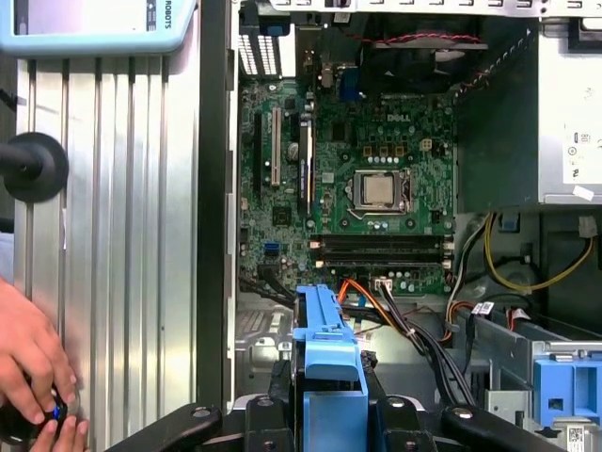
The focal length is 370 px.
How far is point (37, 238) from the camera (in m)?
0.442
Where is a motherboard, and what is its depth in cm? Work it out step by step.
Position in the image: (348, 195)
Endpoints: (343, 277), (348, 98)
Size in pixels = √((348 − 343)² + (277 − 98)²) = 179 px
Physical size ≈ 20.4 cm
Depth = focal length × physical size ÷ size in pixels = 370 × 20.4 ÷ 179 = 42.2 cm
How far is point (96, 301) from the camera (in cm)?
44.5
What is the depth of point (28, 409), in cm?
38.1
